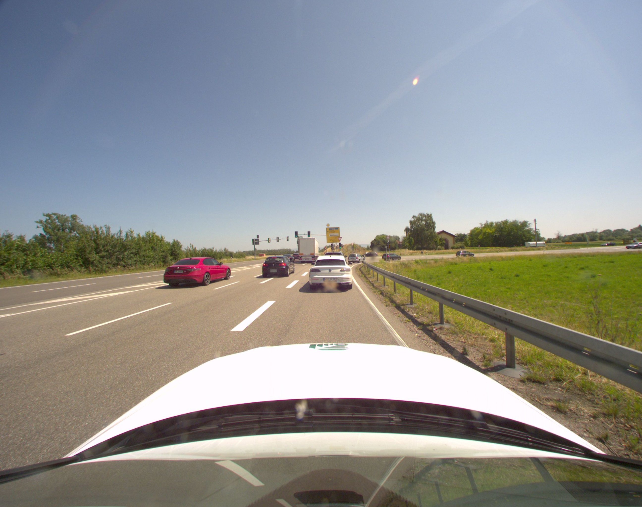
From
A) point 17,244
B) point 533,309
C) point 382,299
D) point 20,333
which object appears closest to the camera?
point 20,333

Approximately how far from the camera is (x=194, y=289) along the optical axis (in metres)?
11.0

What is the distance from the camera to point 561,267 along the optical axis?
103ft

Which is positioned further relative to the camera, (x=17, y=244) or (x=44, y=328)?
(x=17, y=244)

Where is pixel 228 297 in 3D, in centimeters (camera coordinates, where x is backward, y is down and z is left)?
(-873, 163, 350)

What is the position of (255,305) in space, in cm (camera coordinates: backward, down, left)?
(-722, 158, 210)

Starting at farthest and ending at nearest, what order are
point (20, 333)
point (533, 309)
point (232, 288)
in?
point (533, 309) > point (232, 288) > point (20, 333)

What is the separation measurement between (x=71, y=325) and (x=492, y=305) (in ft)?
58.2

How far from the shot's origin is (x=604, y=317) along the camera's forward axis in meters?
11.0

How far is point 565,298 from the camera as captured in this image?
49.0ft

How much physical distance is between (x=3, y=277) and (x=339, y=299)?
2358cm

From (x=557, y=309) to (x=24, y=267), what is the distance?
3462cm

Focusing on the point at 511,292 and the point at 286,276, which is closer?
the point at 286,276

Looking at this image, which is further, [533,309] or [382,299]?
[533,309]

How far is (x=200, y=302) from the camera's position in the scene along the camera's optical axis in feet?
25.8

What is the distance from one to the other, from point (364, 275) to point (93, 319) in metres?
13.1

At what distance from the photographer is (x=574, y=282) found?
19.9 m

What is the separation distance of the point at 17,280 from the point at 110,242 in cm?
847

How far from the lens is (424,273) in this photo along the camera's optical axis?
31.7 metres

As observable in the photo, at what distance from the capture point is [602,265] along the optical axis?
30.7m

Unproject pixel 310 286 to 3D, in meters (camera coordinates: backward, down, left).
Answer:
(-10.13, 1.42, 0.63)

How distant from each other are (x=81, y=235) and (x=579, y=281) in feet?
145

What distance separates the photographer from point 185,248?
142 feet
